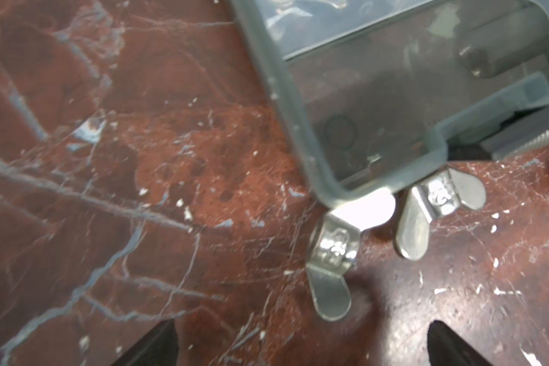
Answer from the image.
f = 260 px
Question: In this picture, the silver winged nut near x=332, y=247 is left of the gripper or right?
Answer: Right, as far as I can tell.

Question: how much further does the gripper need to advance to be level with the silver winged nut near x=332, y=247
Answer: I'd say 0.7 inches.

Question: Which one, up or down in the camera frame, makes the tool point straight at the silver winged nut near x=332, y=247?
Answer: Move up in the image.

